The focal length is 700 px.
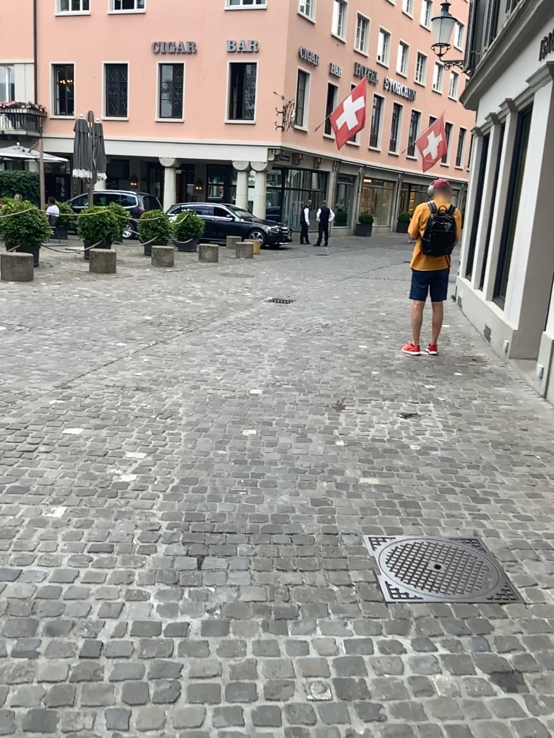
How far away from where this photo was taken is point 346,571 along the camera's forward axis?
275cm

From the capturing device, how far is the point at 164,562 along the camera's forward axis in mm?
2761

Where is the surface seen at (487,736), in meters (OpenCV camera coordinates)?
(0.57, 0.99, 1.90)

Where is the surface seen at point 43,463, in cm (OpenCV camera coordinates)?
(-123, 50, 367)

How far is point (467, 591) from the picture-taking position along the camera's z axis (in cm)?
265

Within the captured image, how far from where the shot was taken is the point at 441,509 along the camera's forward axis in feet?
11.0

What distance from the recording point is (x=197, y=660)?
2176 millimetres

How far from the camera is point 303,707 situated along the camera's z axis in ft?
6.52

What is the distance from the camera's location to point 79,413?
442 centimetres

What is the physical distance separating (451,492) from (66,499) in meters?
1.89

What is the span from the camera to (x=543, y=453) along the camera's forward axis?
4182mm

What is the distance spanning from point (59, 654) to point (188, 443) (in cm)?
197

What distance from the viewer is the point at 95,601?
2468mm

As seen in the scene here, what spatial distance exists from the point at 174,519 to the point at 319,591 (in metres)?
0.82

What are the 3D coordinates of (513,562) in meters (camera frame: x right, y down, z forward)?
(0.97, 0.79, 2.88)

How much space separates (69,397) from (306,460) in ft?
5.81

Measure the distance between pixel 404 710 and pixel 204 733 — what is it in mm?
568
